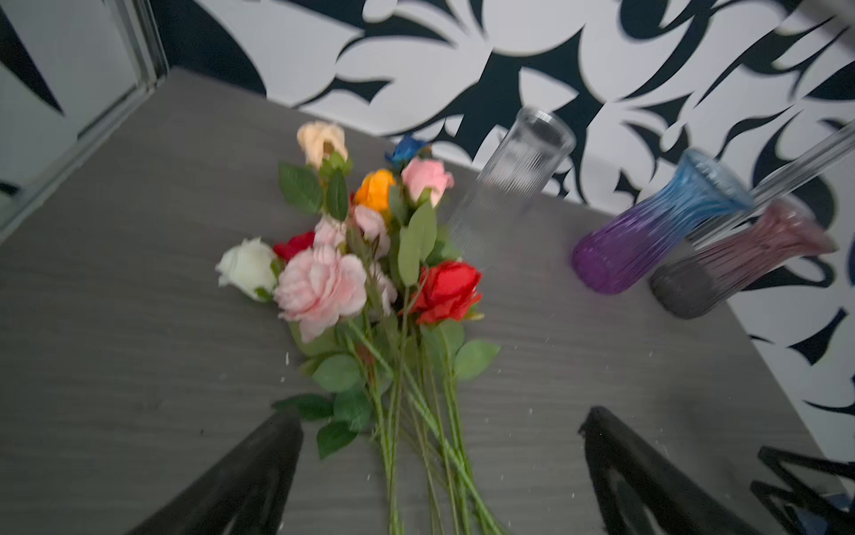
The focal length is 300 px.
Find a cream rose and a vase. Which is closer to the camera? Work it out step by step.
Cream rose: pixel (245, 270), depth ≈ 27.8 cm
Vase: pixel (616, 255), depth ≈ 46.9 cm
Compare the depths: 27.8 < 46.9
Answer: cream rose
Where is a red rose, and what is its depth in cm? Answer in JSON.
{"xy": [446, 298], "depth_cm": 29.3}
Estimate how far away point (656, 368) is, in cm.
46.9
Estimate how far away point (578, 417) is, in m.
0.372
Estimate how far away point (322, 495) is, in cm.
24.7
